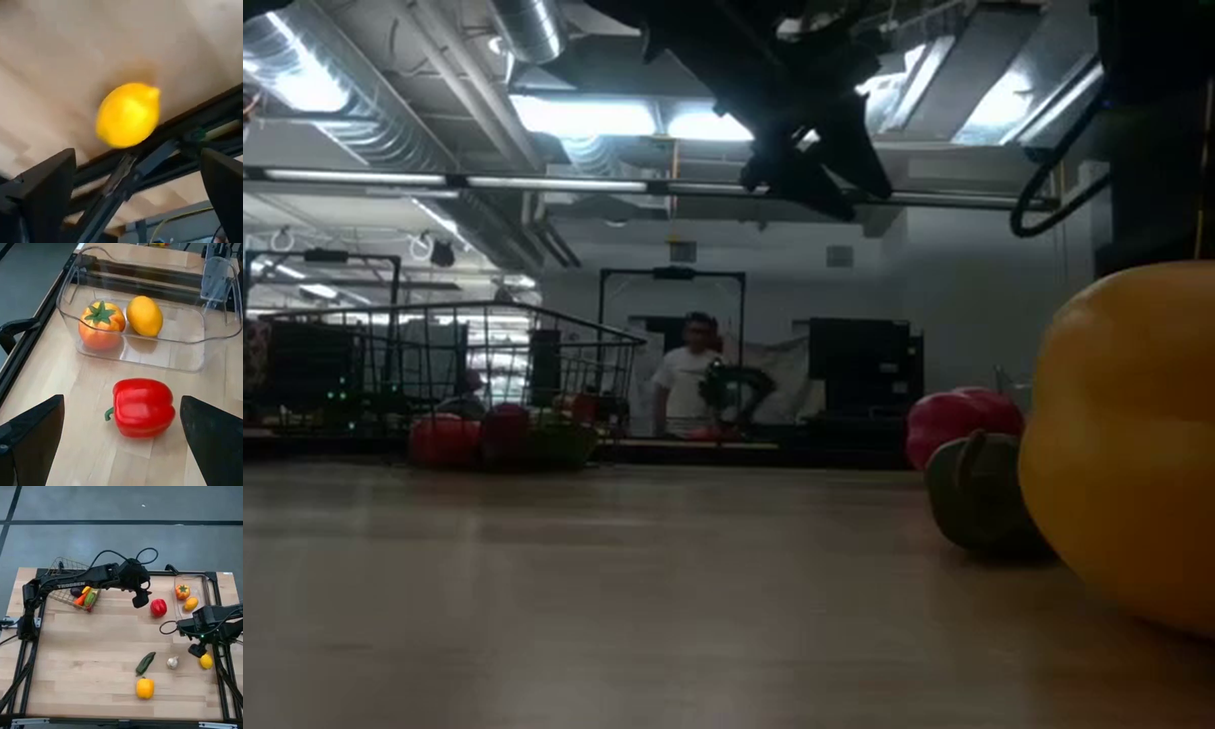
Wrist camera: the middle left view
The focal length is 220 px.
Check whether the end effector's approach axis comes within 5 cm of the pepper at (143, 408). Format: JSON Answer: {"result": false}
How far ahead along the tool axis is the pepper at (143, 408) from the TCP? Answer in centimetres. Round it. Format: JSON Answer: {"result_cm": 13}
